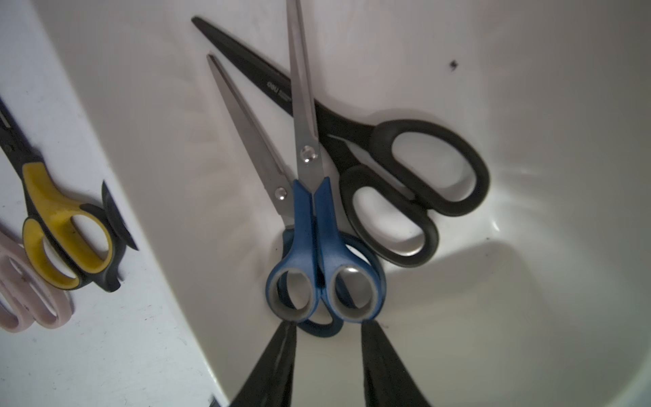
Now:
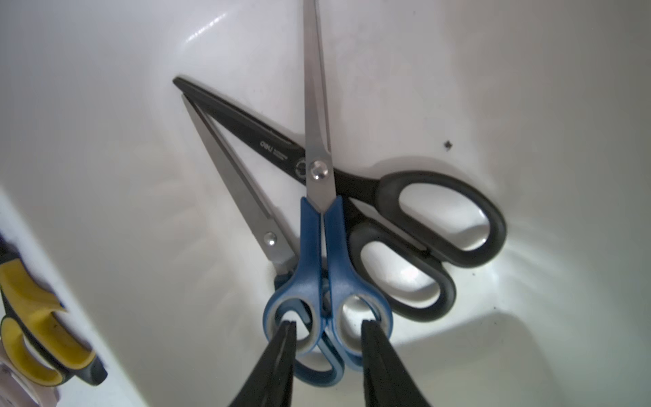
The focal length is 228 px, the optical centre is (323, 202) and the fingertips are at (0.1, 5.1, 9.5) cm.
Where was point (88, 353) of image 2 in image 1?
[103, 259]
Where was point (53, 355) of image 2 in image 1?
[71, 258]
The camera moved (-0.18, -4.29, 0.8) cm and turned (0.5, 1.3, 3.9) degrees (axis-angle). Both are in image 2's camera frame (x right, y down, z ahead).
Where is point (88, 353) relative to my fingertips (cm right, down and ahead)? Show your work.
Same point in image 1: (103, 259)
Lens distortion: small, but non-square pixels can throw off triangulation
Depth by eye ≈ 15.6 cm
Right of the camera ≈ -16.1 cm
Down from the camera ≈ 9.6 cm
From the fingertips = (right, down, depth) − fingertips = (-16.1, 9.6, 15.6) − (0.1, 5.1, 9.5) = (-16.2, 4.5, 6.1) cm
Between the fingers? no
